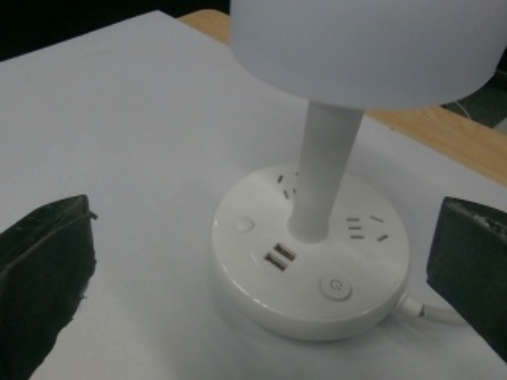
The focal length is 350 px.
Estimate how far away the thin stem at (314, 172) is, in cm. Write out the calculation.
True size: about 2.0 cm
Endpoints: (299, 170), (341, 177)
Size in pixels = sqrt((341 - 299)^2 + (177 - 170)^2) = 43 px
Depth = focal length * true size / size in pixels = 350 * 2.0 / 43 = 16.3 cm
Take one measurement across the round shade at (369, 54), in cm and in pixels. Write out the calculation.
True size: about 7.6 cm
Endpoints: (235, 54), (501, 54)
Size in pixels = 501 - 235 = 266 px
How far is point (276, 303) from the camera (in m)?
0.175
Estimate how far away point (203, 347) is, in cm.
19.0
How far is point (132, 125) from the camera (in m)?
0.329
